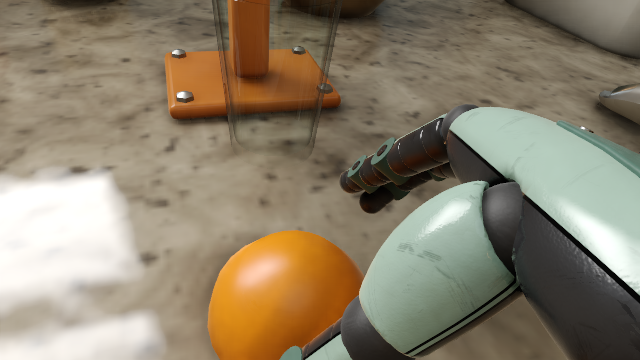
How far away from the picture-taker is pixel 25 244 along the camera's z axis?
0.191 m

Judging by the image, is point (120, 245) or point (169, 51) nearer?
point (120, 245)

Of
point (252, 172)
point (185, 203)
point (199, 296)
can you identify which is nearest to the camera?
point (199, 296)

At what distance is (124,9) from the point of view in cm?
44.8

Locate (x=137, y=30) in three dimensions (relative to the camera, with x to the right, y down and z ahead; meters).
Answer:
(-0.184, -0.151, 0.406)

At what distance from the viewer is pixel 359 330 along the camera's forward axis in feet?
0.289

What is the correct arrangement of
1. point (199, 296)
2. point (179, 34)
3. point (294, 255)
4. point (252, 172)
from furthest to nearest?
point (179, 34) → point (252, 172) → point (199, 296) → point (294, 255)

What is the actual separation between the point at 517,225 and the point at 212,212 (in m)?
0.176

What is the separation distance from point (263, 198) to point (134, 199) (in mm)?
70

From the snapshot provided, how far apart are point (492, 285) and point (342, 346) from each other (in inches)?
1.50

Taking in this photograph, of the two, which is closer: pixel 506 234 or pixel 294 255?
pixel 506 234

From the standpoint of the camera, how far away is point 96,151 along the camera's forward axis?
250mm

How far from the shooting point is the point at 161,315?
0.558ft

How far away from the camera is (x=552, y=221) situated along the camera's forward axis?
63 mm

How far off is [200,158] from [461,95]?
9.45 inches

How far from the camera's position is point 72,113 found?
28.0 cm

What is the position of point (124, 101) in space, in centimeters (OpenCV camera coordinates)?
(-14.5, -5.8, 29.9)

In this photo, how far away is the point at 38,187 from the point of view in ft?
0.725

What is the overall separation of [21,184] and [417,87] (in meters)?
0.306

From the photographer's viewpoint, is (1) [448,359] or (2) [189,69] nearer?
(1) [448,359]

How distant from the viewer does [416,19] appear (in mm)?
528

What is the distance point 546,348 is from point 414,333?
132 mm

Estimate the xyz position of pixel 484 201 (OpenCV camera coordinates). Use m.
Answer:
(0.031, 0.004, 0.077)
